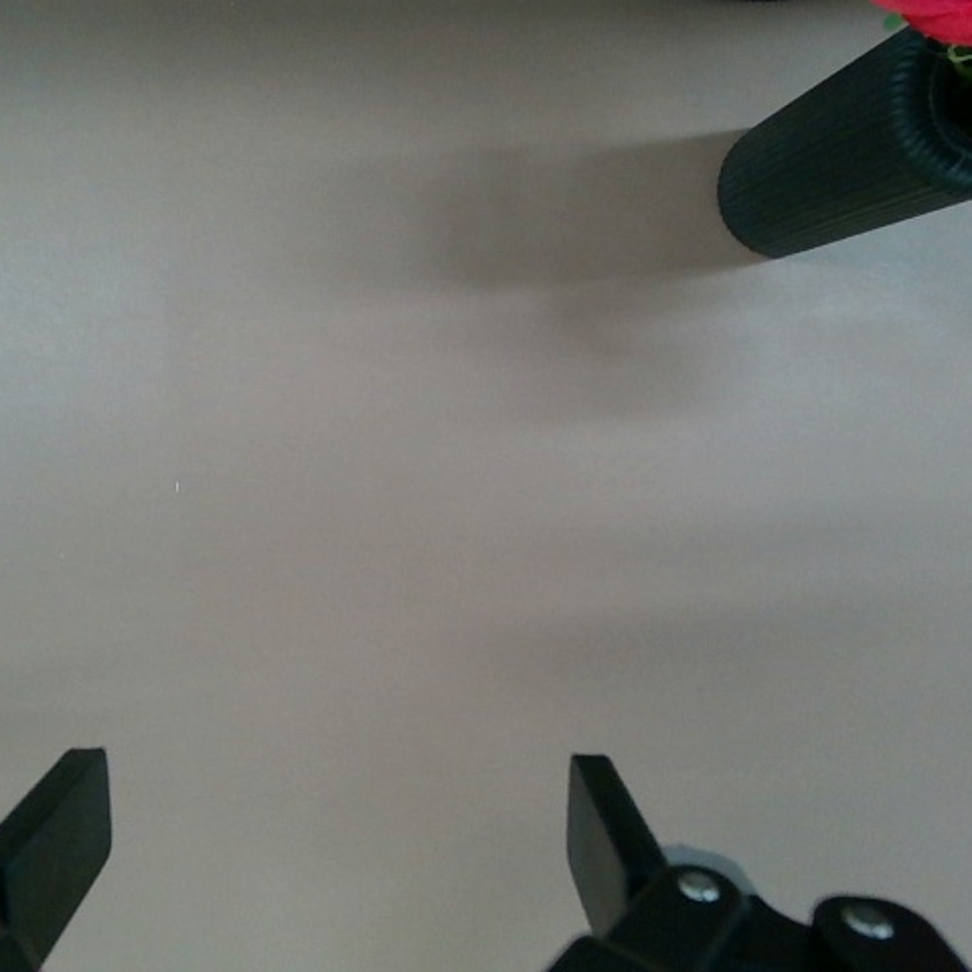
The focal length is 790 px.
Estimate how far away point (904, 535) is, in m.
0.61
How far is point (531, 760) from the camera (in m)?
0.61
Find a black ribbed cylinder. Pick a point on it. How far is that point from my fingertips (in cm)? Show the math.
Where the fingertips would meet: pixel (346, 774), depth ≈ 16.4 cm
Black ribbed cylinder: pixel (867, 152), depth ≈ 41.6 cm
Ahead = object depth - fingertip depth = 41.6 - 16.4 = 25.2 cm
Right of the fingertips ≈ 26.2 cm
Down from the fingertips ≈ -24.0 cm
Total distance = √(ahead² + right² + down²) = √(25.2² + 26.2² + (-24.0)²) = 43.6 cm
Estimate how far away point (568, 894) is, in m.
0.62
